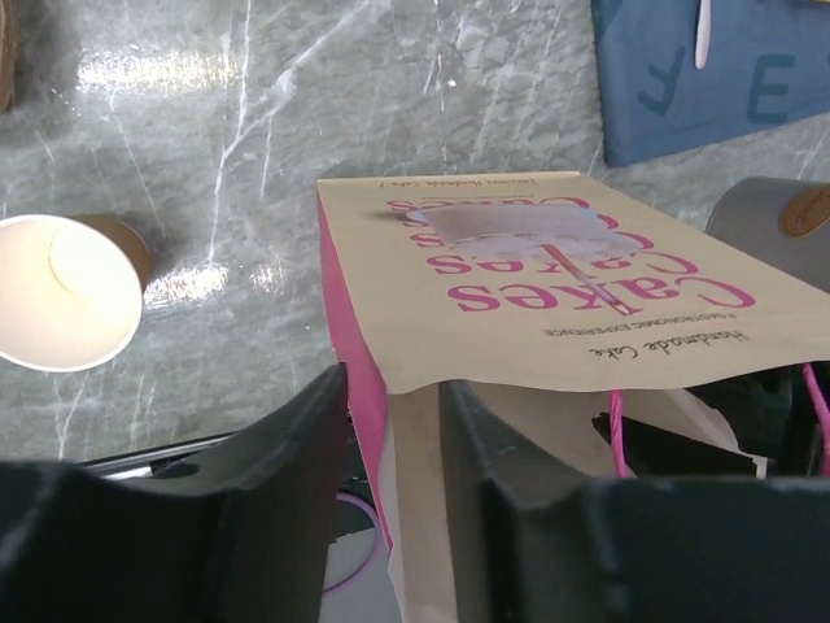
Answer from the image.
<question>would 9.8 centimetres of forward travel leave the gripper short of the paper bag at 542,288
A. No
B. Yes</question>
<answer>A.</answer>
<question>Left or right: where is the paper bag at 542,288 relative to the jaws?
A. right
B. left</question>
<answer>A.</answer>
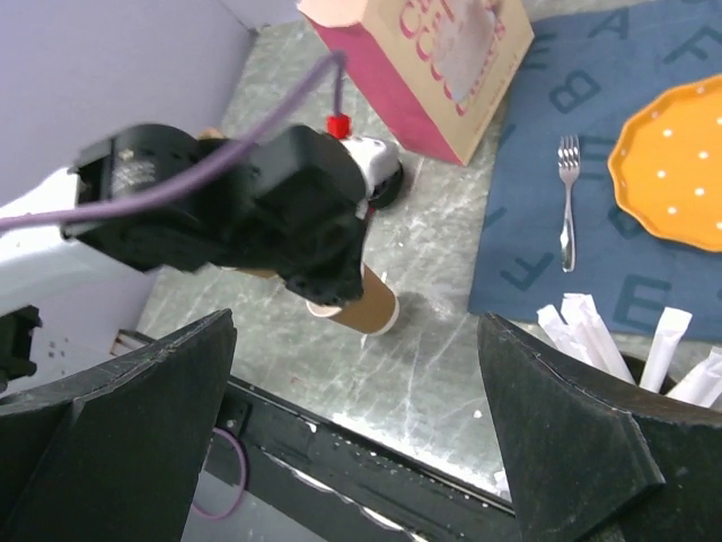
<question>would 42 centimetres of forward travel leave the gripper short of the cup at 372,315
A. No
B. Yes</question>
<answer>A.</answer>
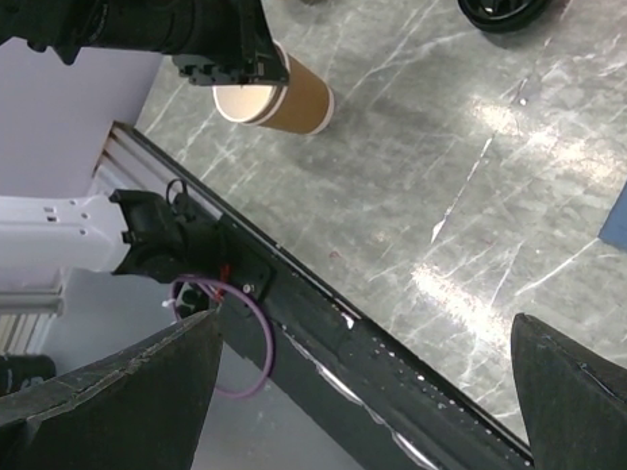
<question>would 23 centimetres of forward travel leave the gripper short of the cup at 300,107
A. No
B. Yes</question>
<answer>B.</answer>
